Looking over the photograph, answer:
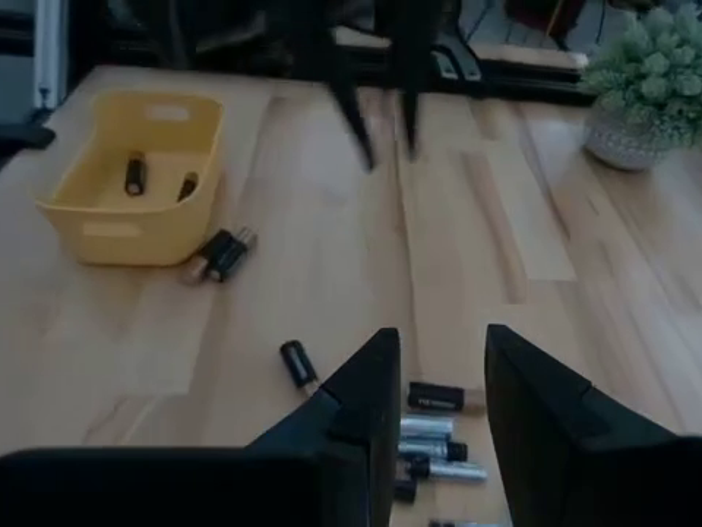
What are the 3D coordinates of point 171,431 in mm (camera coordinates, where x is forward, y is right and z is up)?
(263, -96, -90)

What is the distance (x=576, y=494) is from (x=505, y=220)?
0.37m

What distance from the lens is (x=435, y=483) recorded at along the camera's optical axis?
24.8 cm

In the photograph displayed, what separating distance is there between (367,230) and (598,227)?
0.21m

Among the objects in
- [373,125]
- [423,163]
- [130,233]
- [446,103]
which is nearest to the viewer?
[130,233]

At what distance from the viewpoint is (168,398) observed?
0.28m

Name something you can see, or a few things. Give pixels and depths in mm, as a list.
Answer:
- yellow tray (132, 185): 397 mm

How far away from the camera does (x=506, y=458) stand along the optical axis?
84 mm

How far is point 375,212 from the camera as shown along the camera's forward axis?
0.40 metres

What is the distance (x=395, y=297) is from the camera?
1.111 feet

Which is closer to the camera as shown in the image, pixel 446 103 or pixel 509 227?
pixel 509 227

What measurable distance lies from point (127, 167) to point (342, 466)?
1.368 ft

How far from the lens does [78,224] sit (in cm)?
30.6

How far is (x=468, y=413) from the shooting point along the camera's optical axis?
0.28 m

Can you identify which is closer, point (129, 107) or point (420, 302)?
point (420, 302)

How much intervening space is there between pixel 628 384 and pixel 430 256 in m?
0.16

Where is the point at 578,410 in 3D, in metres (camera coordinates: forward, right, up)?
(0.064, 0.032, -0.021)

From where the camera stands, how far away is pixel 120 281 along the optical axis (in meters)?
0.33
